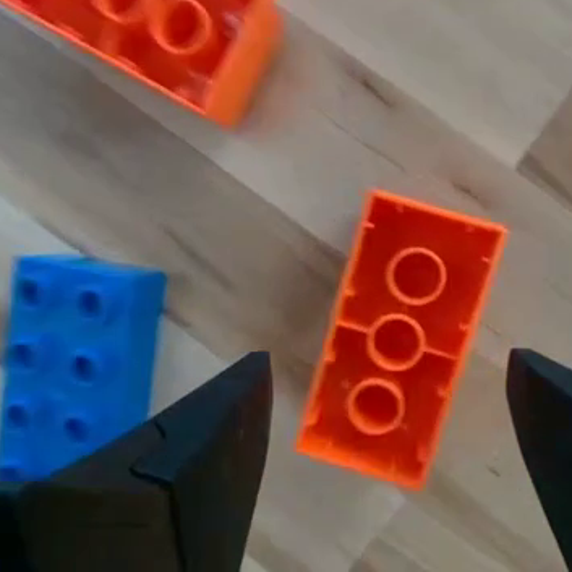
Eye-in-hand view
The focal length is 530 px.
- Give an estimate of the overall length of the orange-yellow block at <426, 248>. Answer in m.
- Roughly 0.064m.
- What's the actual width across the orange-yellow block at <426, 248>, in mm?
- Around 32mm across.
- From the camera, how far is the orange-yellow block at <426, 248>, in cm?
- Close to 12.1cm.
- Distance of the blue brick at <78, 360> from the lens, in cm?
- Maybe 13.3cm.
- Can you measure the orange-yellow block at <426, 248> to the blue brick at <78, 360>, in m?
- It's about 0.091m.
